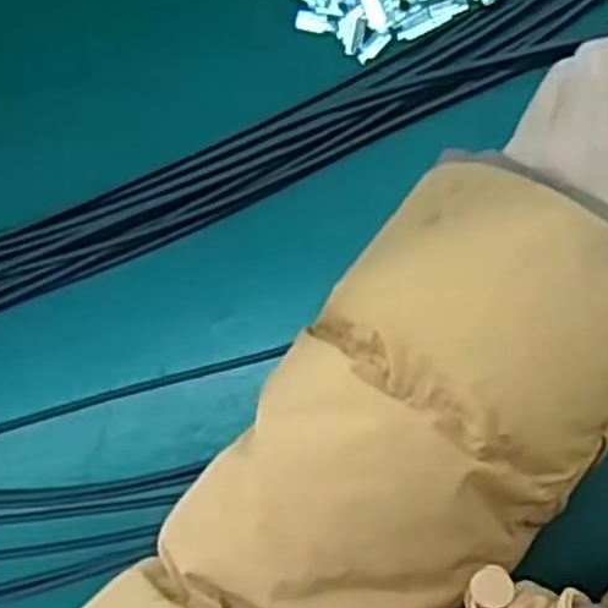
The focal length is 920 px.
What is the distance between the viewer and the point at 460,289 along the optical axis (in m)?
0.287

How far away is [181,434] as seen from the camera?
1.378 ft

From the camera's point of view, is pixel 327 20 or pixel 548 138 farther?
pixel 327 20

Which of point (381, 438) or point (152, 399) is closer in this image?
point (381, 438)

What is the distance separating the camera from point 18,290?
1.451 ft

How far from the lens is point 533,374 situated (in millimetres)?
277

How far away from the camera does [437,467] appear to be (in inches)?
10.90

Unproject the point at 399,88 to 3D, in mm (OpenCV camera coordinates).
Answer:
(43, -96, 406)

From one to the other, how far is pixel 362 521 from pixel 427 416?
37 millimetres

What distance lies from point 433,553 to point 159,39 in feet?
0.947

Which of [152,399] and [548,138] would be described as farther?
[152,399]

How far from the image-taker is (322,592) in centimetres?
27.8

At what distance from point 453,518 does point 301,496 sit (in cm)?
4.8

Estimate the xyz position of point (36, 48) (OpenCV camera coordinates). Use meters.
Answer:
(-0.132, -0.128, 0.488)

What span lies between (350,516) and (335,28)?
9.07 inches

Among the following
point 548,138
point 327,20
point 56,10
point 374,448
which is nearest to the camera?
point 374,448

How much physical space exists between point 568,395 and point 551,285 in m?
0.037

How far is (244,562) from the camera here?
0.286 meters

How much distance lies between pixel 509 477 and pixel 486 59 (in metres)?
0.201

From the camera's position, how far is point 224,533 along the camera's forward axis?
29.3 cm

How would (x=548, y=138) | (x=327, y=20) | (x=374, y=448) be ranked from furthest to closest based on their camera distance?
(x=327, y=20) > (x=548, y=138) > (x=374, y=448)

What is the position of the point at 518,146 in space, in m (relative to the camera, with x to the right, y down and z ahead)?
(0.076, -0.056, 0.319)

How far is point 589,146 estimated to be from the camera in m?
0.297
